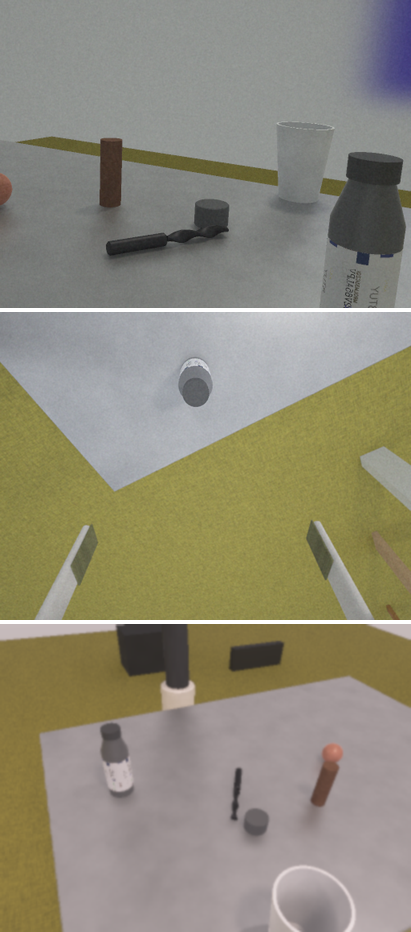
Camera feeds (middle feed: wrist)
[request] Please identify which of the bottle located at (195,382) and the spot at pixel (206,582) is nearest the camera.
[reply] The bottle located at (195,382)
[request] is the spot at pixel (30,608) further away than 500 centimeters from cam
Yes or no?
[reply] No
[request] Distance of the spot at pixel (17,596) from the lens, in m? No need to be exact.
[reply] 2.13 meters
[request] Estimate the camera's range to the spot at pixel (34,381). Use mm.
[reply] 402 millimeters
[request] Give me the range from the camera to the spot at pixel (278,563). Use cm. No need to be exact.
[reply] 205 centimeters
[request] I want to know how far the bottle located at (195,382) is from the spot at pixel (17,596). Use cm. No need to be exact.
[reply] 263 centimeters
